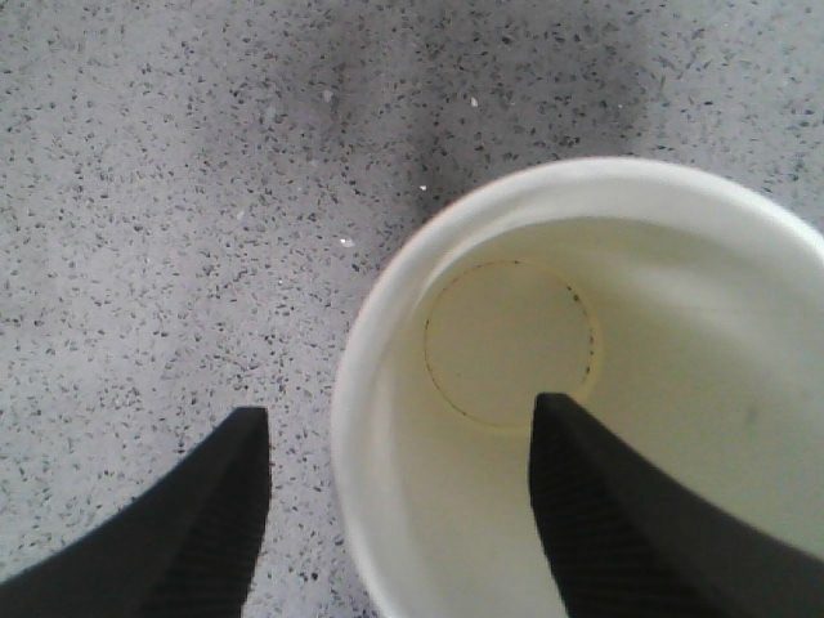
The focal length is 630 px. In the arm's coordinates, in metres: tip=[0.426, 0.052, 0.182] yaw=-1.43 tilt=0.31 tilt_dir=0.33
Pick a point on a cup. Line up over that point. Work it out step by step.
Cup: pixel (641, 289)
Where the gripper would land: (403, 401)
Offset right in the picture ≈ 0.060 m
Offset up in the picture ≈ 0.026 m
Picture right, in the arm's axes = (cos(yaw), sin(yaw)) = (cos(-1.43), sin(-1.43)) = (0.140, -0.990)
Picture up, in the arm's axes = (-sin(yaw), cos(yaw)) = (0.990, 0.140)
Move = offset right × picture right + offset up × picture up = 0.060 × (0.140, -0.990) + 0.026 × (0.990, 0.140) = (0.034, -0.056) m
Target = tip + move = (0.426, 0.052) + (0.034, -0.056) = (0.460, -0.004) m
Distance to move = √(0.034² + (-0.056)²) = 0.066 m
Lined up to begin with (within 0.02 m)? 0.066 ≥ 0.02, so no
